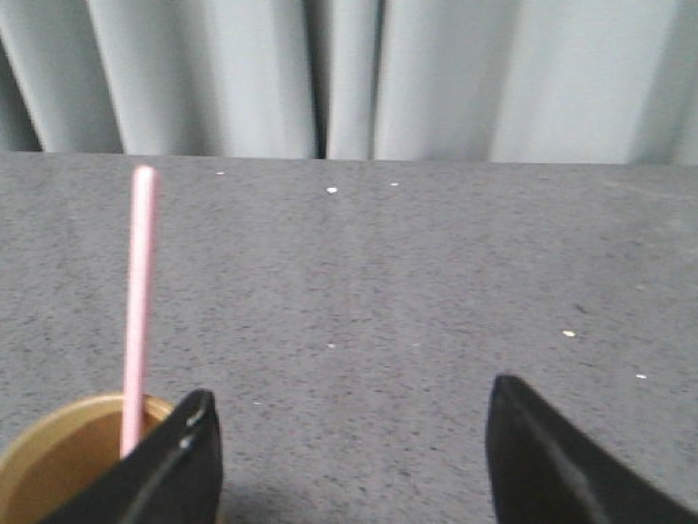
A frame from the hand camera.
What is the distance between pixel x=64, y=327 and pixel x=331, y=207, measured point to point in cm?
About 23.1 cm
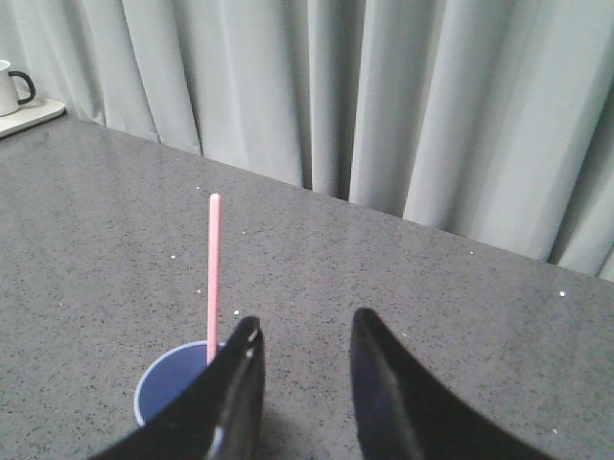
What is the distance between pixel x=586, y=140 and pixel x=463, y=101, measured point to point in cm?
About 13.4 cm
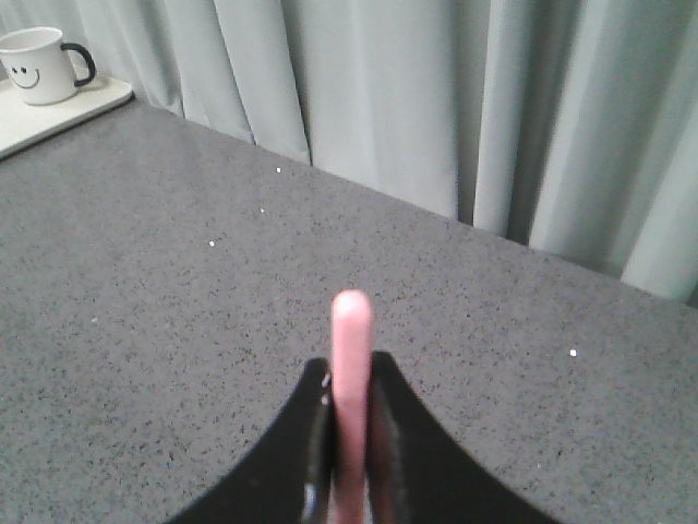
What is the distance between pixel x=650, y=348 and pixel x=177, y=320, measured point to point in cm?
About 38.8 cm
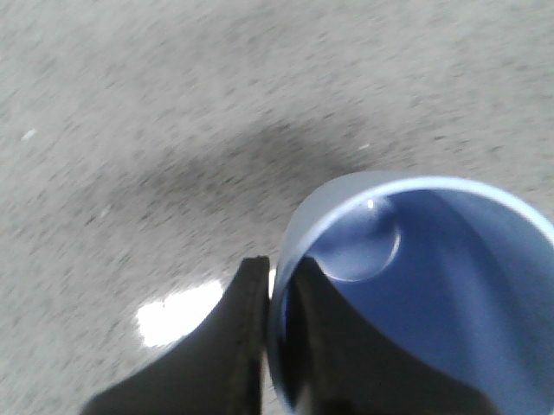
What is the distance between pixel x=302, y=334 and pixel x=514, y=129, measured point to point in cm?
About 21.2 cm
